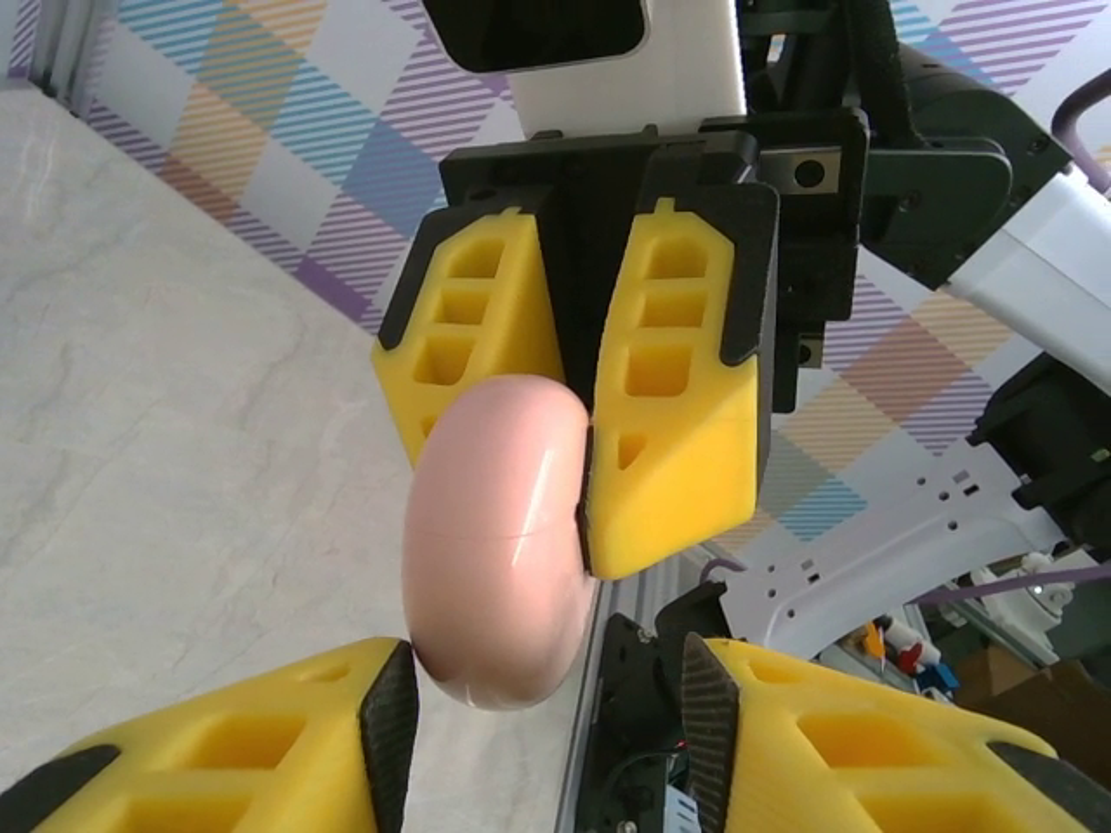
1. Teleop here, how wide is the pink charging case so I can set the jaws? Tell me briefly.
1.0 inches
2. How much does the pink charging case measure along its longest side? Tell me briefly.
Approximately 1.8 inches.
